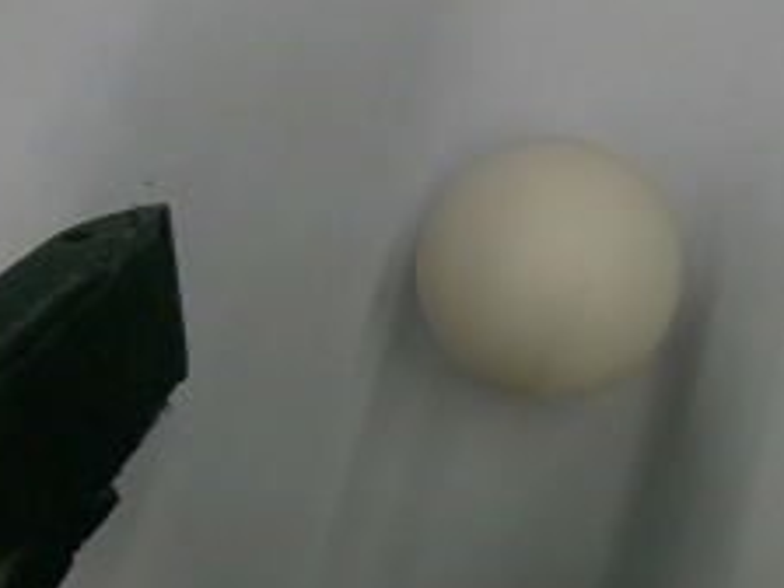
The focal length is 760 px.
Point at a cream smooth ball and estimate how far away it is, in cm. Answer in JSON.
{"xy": [551, 257], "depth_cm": 10.5}
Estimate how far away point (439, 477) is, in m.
0.14
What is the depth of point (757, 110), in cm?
14.4
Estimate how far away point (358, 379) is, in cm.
14.1
